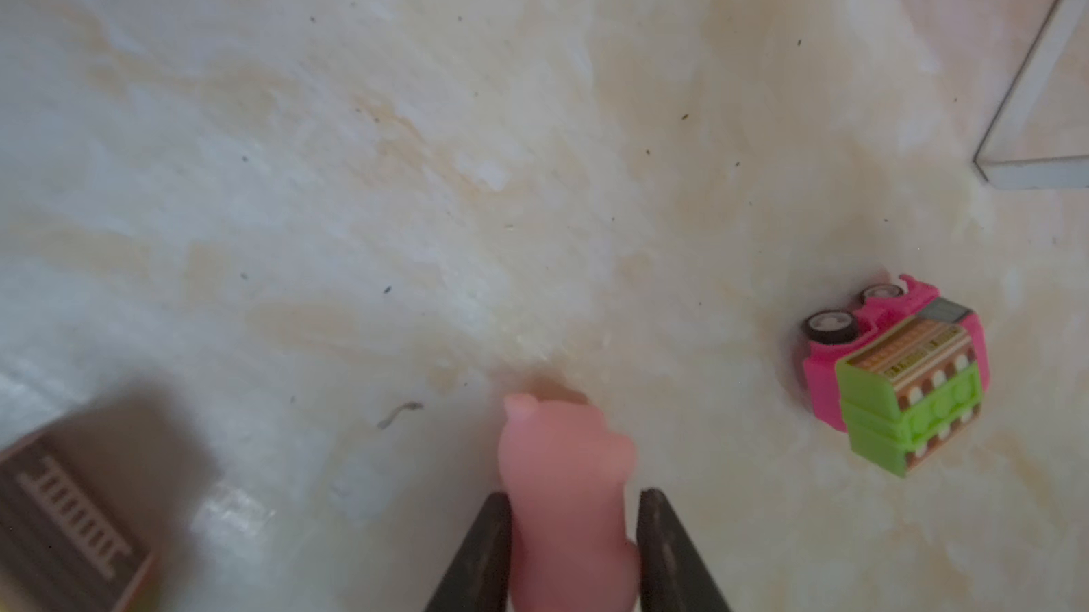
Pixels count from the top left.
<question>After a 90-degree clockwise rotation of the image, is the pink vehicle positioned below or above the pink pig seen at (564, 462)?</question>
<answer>Below.</answer>
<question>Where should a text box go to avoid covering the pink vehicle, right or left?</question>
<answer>Left.</answer>
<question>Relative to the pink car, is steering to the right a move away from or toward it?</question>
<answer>Toward.</answer>
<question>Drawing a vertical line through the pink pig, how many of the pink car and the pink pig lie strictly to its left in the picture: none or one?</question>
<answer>None.</answer>
